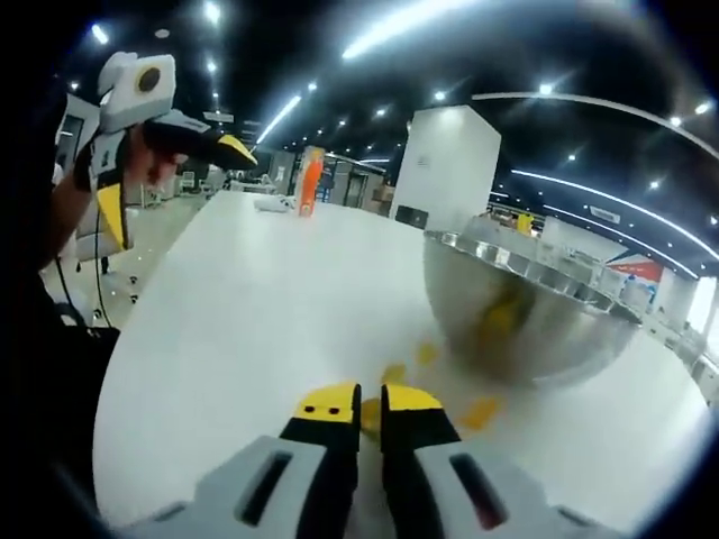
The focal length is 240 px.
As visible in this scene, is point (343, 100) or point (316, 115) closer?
point (343, 100)

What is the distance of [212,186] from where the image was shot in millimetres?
4899

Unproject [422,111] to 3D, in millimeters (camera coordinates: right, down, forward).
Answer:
(824, -2472, 3037)

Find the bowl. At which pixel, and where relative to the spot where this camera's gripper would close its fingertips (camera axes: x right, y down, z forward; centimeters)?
(528, 320), offset (5.9, -3.3, -4.1)

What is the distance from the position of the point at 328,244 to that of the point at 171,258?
0.974ft

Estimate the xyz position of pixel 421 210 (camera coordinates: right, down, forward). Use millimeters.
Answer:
(687, -793, 3034)

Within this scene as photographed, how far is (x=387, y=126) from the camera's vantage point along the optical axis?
431.1 cm

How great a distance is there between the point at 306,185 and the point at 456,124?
9.485 ft

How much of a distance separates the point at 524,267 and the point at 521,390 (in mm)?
134

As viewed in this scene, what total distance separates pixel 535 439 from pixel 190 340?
0.223 meters

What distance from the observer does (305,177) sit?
2.334 ft

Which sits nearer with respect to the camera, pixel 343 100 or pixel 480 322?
pixel 480 322

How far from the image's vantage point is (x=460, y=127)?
2586mm

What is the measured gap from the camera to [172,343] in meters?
0.102

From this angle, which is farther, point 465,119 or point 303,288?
point 465,119

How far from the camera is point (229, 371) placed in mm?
104

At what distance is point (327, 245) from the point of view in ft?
1.442

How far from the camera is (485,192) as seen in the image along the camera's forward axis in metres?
3.223
